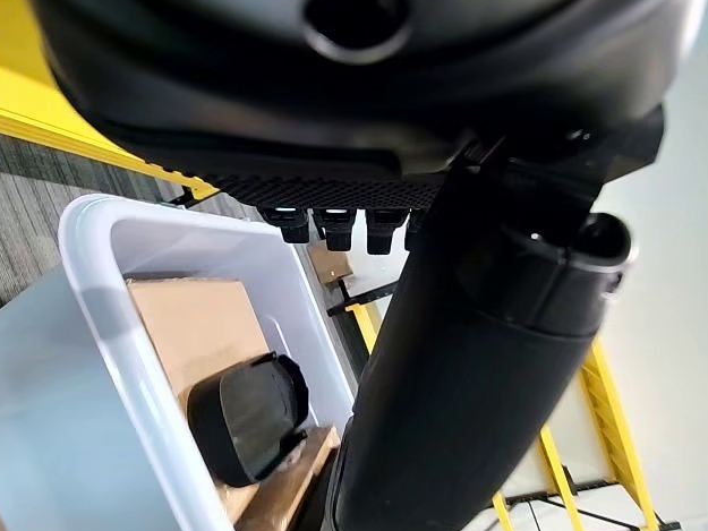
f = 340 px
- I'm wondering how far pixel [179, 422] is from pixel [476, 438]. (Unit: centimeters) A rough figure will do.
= 28
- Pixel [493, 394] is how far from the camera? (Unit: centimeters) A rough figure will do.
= 7
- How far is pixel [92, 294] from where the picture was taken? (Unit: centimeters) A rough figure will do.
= 27
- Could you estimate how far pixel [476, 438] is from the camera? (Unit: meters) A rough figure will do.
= 0.08
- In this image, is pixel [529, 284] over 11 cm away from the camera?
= no
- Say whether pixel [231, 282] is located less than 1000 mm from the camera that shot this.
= yes
